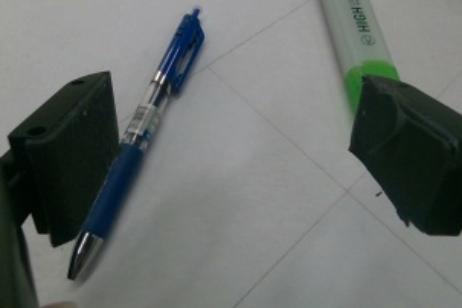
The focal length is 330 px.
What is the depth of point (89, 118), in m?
0.09
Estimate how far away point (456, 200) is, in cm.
7.2
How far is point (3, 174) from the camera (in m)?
0.07
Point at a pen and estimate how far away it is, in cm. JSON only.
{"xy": [166, 83], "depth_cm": 16.0}
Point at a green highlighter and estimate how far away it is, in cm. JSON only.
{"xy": [356, 34], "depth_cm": 16.9}
